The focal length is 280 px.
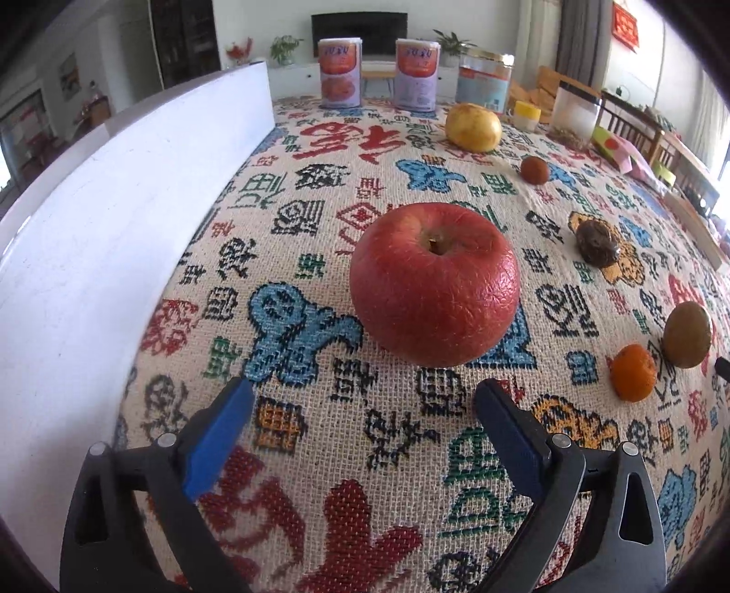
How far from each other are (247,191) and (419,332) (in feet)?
0.65

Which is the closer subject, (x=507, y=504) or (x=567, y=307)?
(x=507, y=504)

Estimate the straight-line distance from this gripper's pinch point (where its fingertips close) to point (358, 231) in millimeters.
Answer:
90

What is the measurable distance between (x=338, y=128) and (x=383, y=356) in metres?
0.29

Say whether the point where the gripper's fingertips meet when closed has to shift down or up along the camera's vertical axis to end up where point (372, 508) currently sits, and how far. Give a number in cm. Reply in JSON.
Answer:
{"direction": "down", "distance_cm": 4.2}

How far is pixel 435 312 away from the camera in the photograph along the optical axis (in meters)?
0.08

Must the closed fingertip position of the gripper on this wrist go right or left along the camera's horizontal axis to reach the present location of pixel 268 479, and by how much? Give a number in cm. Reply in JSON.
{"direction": "left", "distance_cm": 3.6}

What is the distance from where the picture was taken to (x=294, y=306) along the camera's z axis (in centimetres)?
14.0

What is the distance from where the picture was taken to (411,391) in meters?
0.11

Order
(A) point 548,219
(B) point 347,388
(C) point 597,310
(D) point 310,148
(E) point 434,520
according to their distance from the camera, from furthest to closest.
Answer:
(D) point 310,148, (A) point 548,219, (C) point 597,310, (B) point 347,388, (E) point 434,520

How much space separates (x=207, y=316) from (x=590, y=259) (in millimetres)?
256

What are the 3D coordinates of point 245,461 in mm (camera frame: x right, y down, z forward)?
(-47, 65, 94)

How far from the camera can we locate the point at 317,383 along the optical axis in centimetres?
11.6

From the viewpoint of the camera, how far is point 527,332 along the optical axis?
128 millimetres

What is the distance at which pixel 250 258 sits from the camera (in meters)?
0.16

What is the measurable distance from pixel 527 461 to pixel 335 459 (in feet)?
0.23

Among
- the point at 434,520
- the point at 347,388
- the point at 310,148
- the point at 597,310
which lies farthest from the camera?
the point at 310,148

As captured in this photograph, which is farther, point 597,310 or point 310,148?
point 310,148

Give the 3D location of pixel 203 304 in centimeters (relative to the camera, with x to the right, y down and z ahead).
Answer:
(-8.9, 0.1, 14.1)

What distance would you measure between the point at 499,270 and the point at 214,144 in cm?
22.8

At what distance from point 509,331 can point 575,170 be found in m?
0.31

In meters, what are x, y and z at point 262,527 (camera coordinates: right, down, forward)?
(-0.038, 0.087, 0.078)

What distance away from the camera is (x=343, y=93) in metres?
0.33

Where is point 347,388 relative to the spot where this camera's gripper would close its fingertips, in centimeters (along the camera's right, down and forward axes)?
(-0.5, 0.2, -1.6)

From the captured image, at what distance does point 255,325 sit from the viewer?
0.13 metres

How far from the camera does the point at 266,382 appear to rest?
115 mm

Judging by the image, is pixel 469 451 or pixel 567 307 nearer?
pixel 469 451
